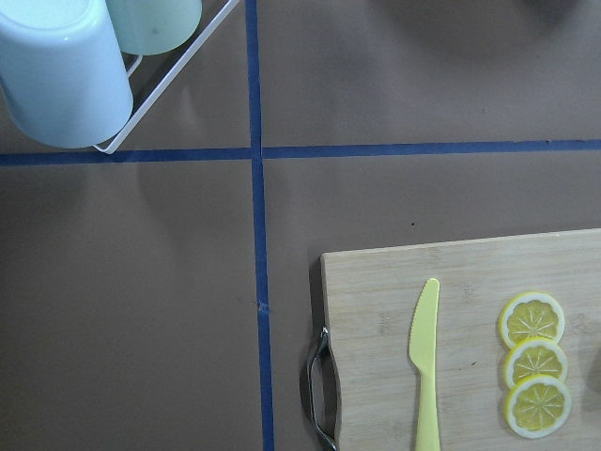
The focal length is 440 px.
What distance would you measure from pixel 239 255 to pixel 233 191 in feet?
0.184

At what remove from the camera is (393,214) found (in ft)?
1.286

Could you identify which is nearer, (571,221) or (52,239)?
(52,239)

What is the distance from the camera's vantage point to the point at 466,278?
38.6cm

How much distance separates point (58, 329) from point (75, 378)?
4.4 centimetres

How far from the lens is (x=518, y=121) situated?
40.1cm

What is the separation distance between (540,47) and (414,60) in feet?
0.395

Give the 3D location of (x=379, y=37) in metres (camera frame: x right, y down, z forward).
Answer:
(0.071, -0.171, 0.391)

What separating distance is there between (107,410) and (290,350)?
16.3 cm

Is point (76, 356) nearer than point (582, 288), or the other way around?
point (76, 356)

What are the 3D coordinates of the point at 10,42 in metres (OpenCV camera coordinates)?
(-0.141, -0.090, 0.211)

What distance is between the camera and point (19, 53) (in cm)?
21.4

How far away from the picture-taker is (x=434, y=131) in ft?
1.295

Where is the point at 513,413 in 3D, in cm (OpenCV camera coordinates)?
(18.7, 16.4, 38.4)

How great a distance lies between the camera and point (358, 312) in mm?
378

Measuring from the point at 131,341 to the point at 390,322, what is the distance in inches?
8.77

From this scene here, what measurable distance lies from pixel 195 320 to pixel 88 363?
3.78 inches

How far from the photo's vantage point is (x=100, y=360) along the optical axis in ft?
1.218

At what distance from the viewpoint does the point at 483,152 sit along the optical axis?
1.307ft

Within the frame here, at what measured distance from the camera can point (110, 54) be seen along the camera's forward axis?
0.801 feet

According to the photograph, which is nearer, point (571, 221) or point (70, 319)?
point (70, 319)
